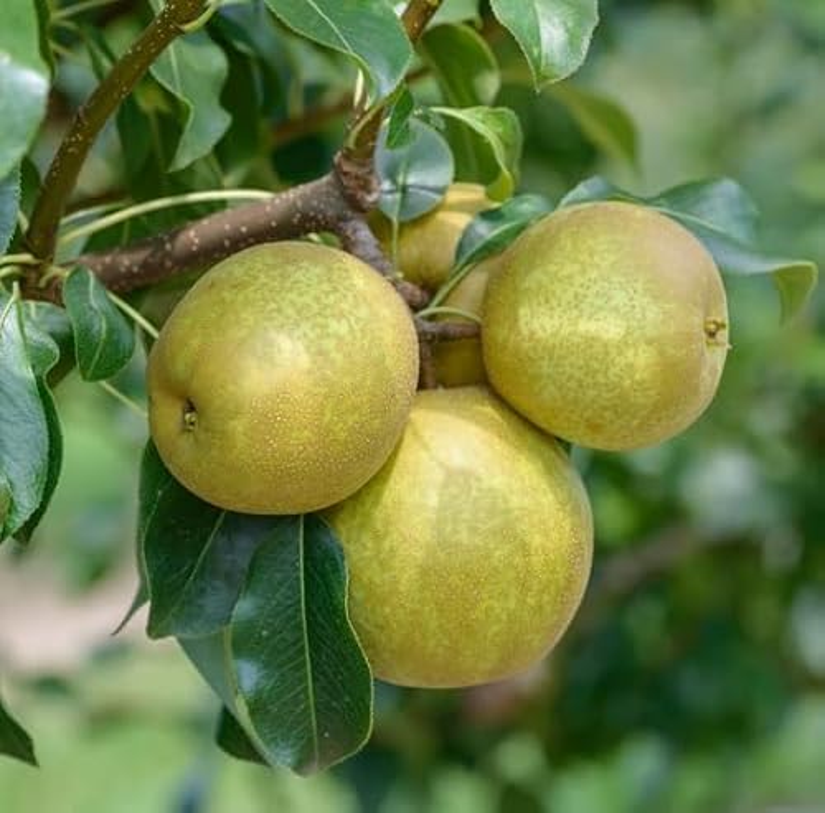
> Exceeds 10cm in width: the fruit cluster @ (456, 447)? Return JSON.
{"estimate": true}
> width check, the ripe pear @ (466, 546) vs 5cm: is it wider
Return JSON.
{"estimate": true}
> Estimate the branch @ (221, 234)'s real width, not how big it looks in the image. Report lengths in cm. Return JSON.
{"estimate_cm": 1.1}
